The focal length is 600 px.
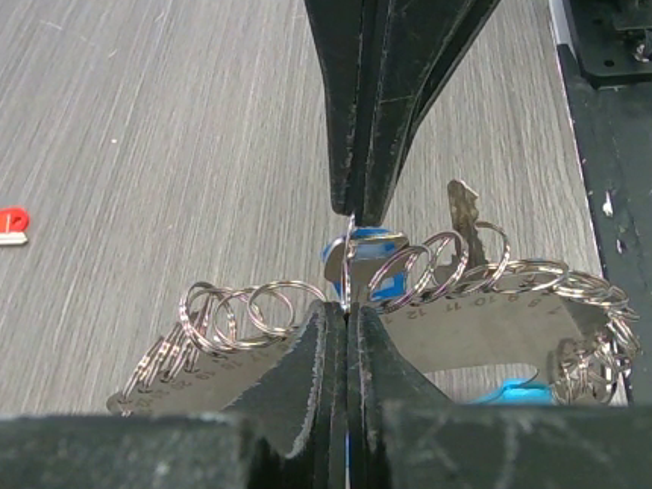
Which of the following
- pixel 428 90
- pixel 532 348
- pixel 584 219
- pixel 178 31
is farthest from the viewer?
pixel 178 31

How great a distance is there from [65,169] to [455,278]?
313 mm

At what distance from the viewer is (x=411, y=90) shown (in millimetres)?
121

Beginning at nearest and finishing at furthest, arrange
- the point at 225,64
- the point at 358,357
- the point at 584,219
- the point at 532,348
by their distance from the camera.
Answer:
1. the point at 358,357
2. the point at 532,348
3. the point at 584,219
4. the point at 225,64

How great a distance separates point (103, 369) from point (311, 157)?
164 mm

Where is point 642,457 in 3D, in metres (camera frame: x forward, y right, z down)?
(0.031, 0.017, 0.012)

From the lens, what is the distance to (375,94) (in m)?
0.12

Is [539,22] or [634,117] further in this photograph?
[539,22]

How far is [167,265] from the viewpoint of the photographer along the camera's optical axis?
33.3cm

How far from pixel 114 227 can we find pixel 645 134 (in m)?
0.31

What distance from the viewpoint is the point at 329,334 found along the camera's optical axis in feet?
0.38

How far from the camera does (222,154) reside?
373 millimetres

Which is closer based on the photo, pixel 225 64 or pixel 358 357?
pixel 358 357

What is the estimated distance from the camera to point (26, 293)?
339 millimetres

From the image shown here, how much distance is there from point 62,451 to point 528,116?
0.35 metres

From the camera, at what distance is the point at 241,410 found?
8.2 centimetres

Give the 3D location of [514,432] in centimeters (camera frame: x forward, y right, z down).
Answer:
(3.3, 1.1, 1.1)

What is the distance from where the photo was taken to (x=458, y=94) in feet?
1.20

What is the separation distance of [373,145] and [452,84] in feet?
0.86

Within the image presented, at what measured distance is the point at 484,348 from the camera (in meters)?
0.17

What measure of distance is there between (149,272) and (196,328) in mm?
170

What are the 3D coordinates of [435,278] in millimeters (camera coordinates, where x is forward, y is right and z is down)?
(160, 30, 9)

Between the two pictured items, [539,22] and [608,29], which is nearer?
[608,29]
